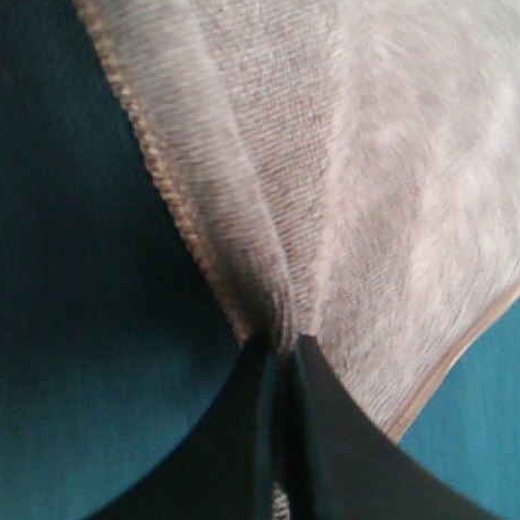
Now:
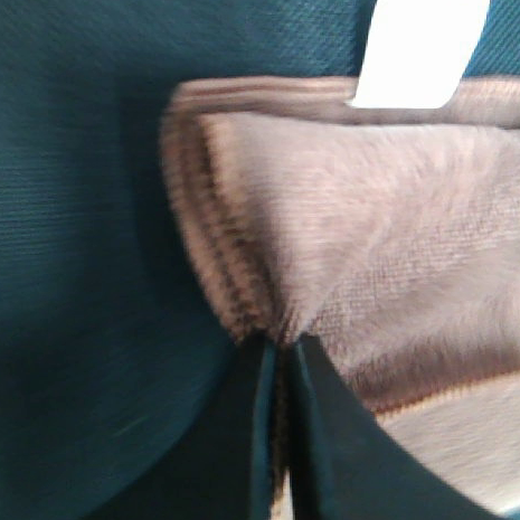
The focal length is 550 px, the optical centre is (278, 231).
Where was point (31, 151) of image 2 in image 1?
out of view
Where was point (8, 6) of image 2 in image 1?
out of view
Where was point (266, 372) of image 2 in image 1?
on the gripper
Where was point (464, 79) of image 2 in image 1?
out of view
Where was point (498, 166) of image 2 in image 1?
out of view
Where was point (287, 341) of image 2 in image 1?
on the gripper
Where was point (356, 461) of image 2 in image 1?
on the gripper
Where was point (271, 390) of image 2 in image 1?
on the gripper
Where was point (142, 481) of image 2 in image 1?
on the gripper
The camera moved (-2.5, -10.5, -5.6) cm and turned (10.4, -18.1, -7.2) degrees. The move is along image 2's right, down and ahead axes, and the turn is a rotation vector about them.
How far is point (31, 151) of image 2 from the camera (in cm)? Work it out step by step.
Same point in image 1: out of view, so can't triangulate
Estimated depth ≈ 13.4 cm
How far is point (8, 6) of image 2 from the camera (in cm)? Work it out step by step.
Same point in image 1: out of view, so can't triangulate
Estimated depth ≈ 12.9 cm
